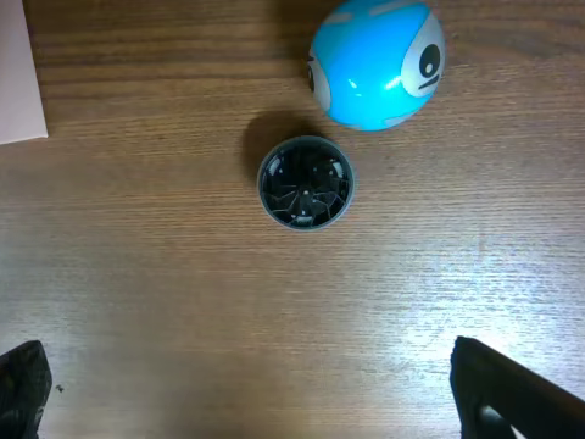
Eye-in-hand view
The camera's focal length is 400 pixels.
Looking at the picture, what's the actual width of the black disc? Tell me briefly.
Around 5.1 cm, I'd say.
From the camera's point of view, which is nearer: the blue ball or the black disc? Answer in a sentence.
The closer one is the blue ball.
